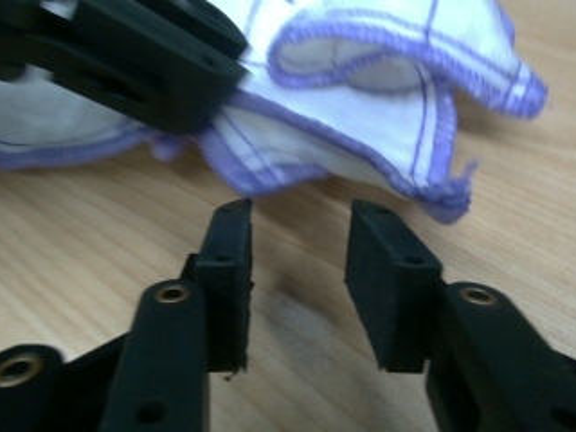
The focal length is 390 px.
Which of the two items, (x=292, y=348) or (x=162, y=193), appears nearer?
(x=292, y=348)

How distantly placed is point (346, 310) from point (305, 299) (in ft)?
0.04

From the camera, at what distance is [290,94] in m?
0.13

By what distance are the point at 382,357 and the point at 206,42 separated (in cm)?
10.1

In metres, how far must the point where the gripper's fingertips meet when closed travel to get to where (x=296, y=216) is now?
0.02

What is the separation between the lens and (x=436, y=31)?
12.6 centimetres

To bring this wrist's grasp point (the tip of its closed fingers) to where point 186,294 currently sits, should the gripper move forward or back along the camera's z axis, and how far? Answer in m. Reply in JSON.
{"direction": "back", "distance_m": 0.045}

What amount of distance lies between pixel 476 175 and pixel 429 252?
0.08 m

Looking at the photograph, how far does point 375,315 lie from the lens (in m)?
0.08

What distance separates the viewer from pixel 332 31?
0.12 meters

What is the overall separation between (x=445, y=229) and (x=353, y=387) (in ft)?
0.20

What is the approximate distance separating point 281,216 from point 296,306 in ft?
0.11

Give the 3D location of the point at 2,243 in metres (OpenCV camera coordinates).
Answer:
(-0.099, 0.010, 0.129)

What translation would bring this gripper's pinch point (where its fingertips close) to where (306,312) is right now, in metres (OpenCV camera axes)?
(0.004, 0.023, 0.006)

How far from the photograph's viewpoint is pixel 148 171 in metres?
0.15

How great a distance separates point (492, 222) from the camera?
0.14 m

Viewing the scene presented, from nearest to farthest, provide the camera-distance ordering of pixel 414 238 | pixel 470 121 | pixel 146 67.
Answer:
pixel 414 238
pixel 146 67
pixel 470 121

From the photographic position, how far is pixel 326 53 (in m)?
0.13

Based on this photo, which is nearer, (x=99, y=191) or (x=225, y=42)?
(x=225, y=42)

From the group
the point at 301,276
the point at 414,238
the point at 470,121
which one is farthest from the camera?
the point at 470,121

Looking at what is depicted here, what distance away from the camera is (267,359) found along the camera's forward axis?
4.38 inches

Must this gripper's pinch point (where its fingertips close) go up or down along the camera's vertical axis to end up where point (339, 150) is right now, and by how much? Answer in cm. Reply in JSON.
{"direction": "up", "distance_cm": 2.8}

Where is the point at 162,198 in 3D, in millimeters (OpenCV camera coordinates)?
(-46, -6, 140)

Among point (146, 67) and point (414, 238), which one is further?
point (146, 67)

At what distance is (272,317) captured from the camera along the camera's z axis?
117 millimetres

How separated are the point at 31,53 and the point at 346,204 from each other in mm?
103

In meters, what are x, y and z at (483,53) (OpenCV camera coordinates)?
(0.062, -0.052, 0.128)
